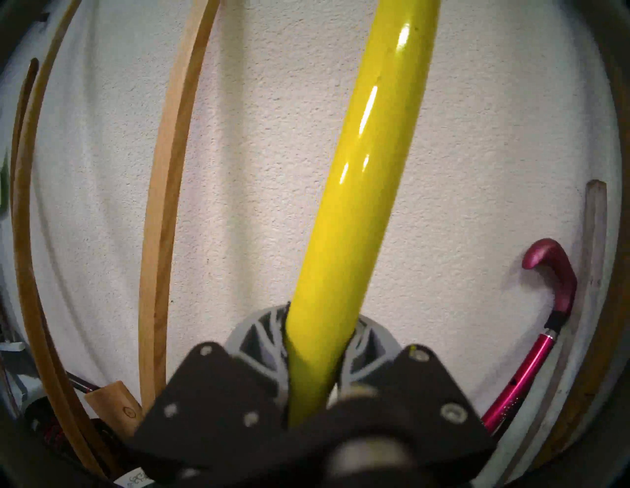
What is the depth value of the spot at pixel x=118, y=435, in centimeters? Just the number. 38.1
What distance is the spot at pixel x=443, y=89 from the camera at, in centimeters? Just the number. 20.3
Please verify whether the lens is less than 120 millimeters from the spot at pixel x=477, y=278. Nope
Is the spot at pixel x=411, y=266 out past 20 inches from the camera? Nope
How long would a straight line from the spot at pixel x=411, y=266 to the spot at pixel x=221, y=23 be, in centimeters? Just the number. 33.3
